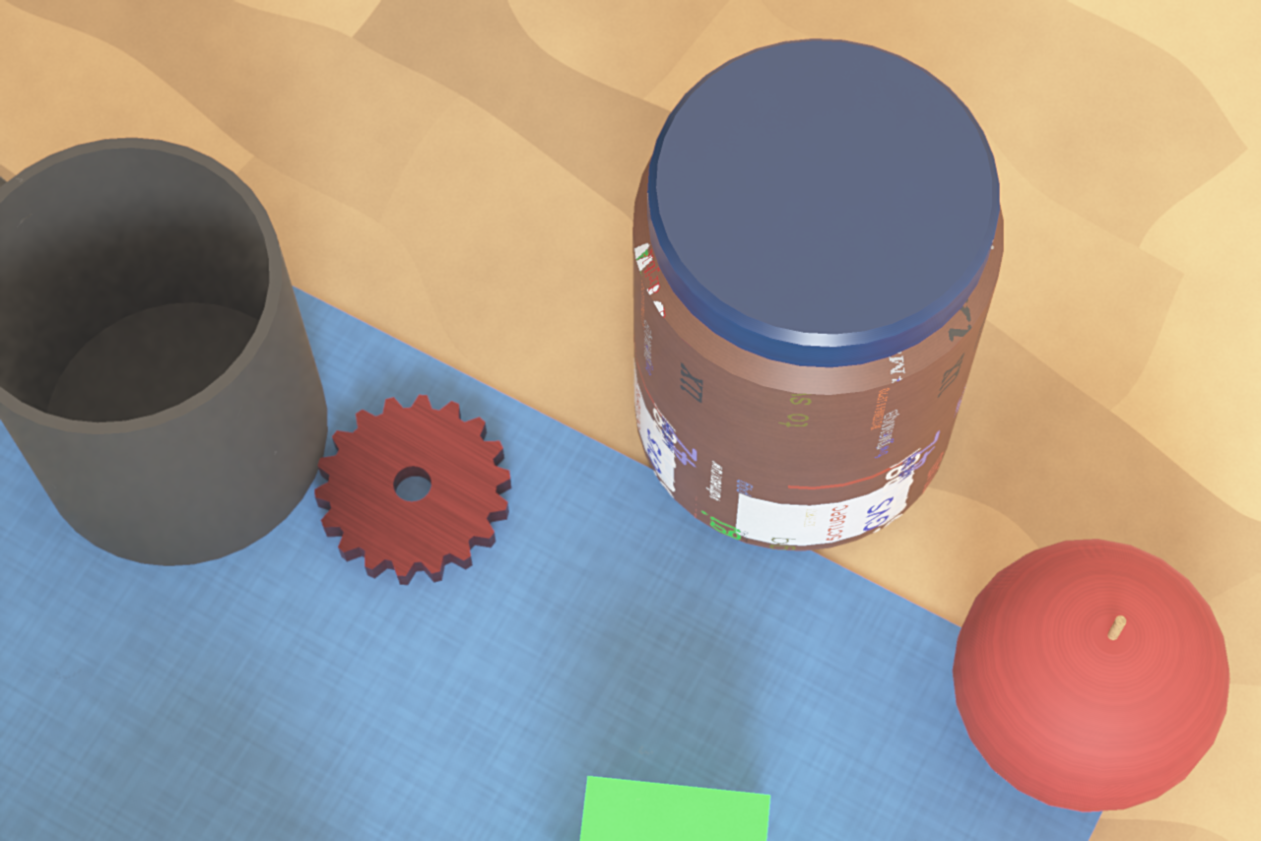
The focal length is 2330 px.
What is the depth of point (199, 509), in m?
0.59
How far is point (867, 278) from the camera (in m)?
0.52
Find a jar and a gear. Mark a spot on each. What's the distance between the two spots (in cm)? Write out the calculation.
Jar: at (810, 290), depth ~ 51.6 cm
Gear: at (425, 520), depth ~ 62.3 cm
Offset in the image plane ~ 11.0 cm
Depth offset = 62.3 - 51.6 = 10.7 cm
Total distance = sqrt(offset in the image plane**2 + depth offset**2) = sqrt(11.0**2 + 10.7**2) = 15.3 cm
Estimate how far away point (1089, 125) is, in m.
0.68
